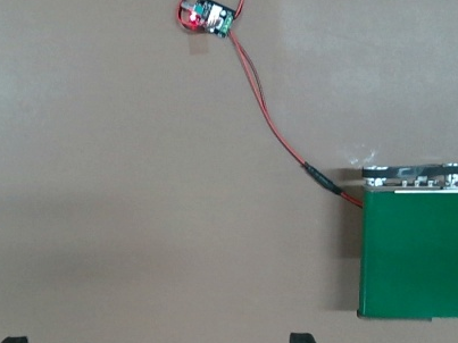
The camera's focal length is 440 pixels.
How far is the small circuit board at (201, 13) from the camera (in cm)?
55.2
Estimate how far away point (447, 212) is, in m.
0.49
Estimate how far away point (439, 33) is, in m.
0.53
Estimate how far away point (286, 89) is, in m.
0.55
